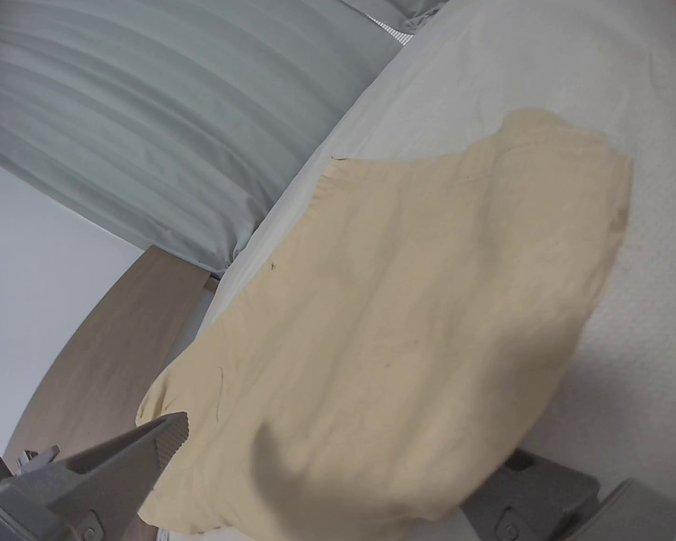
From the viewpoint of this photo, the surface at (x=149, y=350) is 75.6 cm away.
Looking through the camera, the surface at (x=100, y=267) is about 86.2 cm away.
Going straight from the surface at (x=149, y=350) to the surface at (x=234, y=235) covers 69.8 cm.
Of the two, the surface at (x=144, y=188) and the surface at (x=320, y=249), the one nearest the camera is the surface at (x=320, y=249).
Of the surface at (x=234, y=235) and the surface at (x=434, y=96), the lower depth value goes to the surface at (x=434, y=96).
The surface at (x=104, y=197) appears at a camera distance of 91.4 cm.
